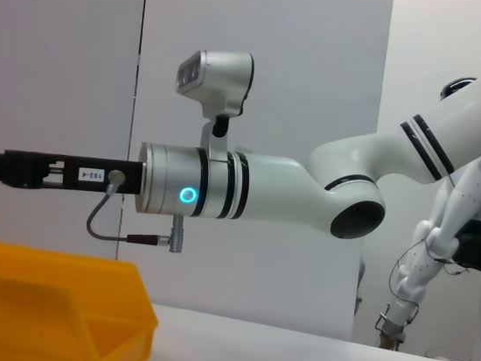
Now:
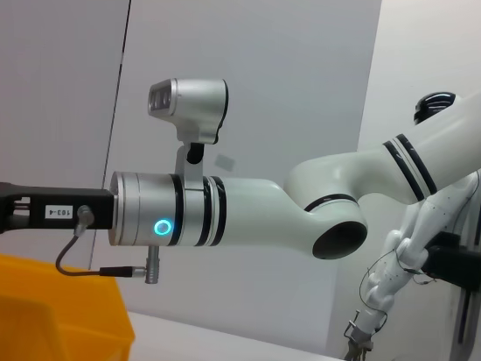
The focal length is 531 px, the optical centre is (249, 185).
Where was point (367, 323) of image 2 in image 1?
[398, 315]
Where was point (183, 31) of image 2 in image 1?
[197, 25]
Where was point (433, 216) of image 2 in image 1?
[462, 204]
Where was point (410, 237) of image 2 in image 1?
[439, 226]
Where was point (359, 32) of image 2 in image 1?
[372, 17]
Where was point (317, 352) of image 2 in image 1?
[342, 339]
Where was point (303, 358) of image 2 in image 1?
[328, 345]
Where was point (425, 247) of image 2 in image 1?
[455, 236]
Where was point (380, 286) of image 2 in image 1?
[410, 277]
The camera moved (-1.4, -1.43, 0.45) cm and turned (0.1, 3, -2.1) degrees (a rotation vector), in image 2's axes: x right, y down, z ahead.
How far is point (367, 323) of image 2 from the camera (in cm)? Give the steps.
In image 1: (398, 315)
Lens distortion: small
Corrected for the turn = (398, 315) rotated by (-0.1, -3, 2.1) degrees = (364, 319)
Disparity in y = 319 - 323 = -4 px, too small to triangulate
Depth: about 200.2 cm
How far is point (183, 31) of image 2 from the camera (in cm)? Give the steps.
In image 1: (197, 25)
Lens distortion: small
Corrected for the turn = (197, 25) rotated by (-0.1, -3, 2.1) degrees = (175, 23)
Disparity in x = 175 - 183 = -8 px, too small to triangulate
Depth: about 86.0 cm
